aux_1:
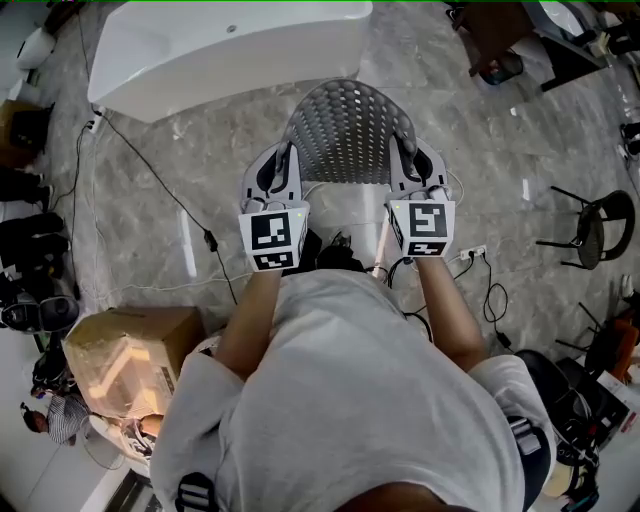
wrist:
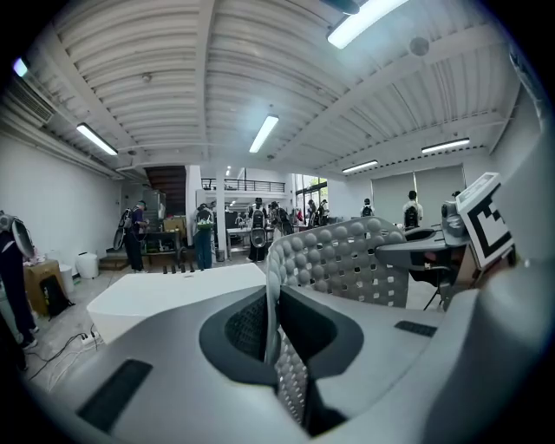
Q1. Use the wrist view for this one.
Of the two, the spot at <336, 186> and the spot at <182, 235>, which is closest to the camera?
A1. The spot at <182, 235>.

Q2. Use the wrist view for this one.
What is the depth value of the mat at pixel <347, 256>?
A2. 0.18 meters.

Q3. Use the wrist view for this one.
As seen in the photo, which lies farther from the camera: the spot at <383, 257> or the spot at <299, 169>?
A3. The spot at <299, 169>.

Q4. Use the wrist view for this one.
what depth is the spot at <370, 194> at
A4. 4.05 meters.

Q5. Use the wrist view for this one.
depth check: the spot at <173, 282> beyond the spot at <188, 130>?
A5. No.

